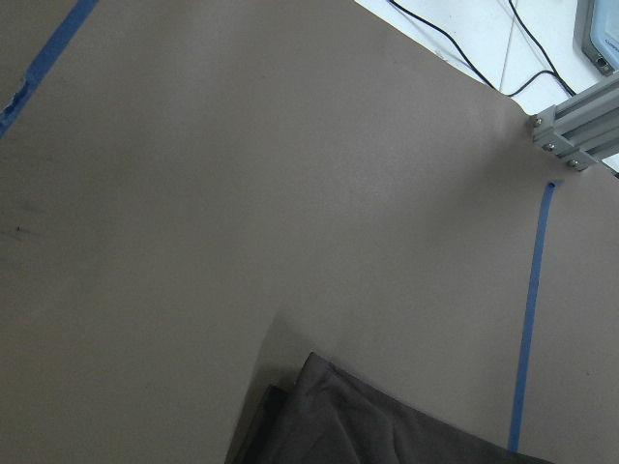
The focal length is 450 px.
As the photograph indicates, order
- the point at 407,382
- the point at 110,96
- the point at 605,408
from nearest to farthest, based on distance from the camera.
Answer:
1. the point at 110,96
2. the point at 407,382
3. the point at 605,408

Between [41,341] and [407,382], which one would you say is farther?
[407,382]

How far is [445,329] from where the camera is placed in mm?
337

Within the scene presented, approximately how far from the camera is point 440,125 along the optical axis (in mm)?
386

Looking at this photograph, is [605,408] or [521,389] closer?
[521,389]

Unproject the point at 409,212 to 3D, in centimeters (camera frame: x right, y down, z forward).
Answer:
(7.8, -1.8, 35.1)

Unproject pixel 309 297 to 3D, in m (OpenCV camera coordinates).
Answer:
(-0.001, 0.042, 0.300)

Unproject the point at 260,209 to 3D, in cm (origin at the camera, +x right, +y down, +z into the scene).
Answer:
(-3.3, -1.7, 30.2)

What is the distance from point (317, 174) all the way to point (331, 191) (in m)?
0.016

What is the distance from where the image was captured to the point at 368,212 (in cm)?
33.5

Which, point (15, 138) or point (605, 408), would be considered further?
point (605, 408)

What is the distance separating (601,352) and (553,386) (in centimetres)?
7.0

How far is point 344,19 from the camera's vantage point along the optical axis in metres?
0.372

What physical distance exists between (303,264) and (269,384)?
0.262 feet

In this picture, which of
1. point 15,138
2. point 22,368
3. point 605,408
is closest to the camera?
point 22,368

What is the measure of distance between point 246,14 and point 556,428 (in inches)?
15.80

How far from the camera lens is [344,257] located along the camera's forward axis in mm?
318

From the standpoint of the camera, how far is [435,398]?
32.0 centimetres

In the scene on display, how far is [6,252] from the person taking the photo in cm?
23.8

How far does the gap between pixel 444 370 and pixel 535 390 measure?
0.294ft

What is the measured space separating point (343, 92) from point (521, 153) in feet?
0.604

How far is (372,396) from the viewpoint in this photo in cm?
29.7

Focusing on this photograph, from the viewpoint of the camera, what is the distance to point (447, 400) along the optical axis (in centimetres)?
32.3
